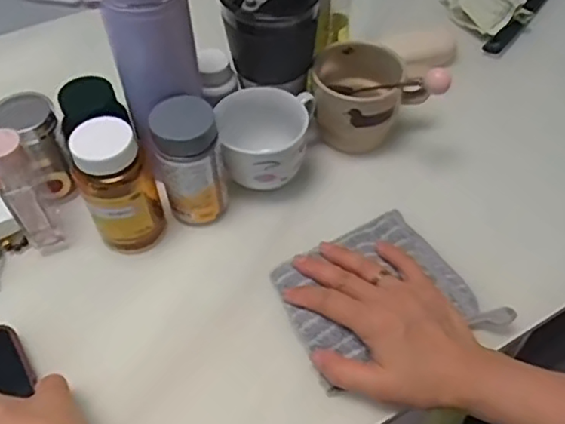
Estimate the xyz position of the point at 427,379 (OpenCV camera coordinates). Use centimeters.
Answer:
(9.9, 11.4, 39.0)

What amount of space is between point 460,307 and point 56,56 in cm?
58.1

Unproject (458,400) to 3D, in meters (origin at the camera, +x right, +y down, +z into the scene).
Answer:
(0.119, 0.128, 0.385)

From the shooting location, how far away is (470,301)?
0.455 m

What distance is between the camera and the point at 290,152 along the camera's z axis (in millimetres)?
491

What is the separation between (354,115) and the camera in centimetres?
52.1

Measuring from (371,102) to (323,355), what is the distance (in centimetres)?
23.0

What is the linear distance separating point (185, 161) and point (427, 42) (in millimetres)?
334

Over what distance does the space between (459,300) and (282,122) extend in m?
0.225

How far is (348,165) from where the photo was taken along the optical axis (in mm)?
556

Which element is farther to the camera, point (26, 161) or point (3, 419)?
point (26, 161)

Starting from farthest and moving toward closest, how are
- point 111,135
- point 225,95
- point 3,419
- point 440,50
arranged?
1. point 440,50
2. point 225,95
3. point 111,135
4. point 3,419

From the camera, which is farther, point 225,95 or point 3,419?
point 225,95

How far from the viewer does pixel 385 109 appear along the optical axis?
0.521 m

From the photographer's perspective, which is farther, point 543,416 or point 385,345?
point 385,345

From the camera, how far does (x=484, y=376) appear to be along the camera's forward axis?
15.07 inches

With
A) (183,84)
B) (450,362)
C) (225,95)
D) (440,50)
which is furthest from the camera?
(440,50)

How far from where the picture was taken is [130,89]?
478 millimetres

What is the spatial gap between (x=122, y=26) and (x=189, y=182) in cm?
12.7

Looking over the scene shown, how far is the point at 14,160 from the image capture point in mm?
442

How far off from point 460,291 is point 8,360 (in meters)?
0.349

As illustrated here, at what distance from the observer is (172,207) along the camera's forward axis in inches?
20.24

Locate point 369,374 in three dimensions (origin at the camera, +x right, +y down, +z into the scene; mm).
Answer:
(61, 113, 399)
